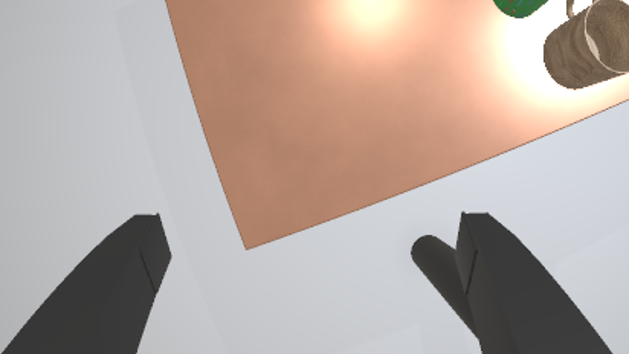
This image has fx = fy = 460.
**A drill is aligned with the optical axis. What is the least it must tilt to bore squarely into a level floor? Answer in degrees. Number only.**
3

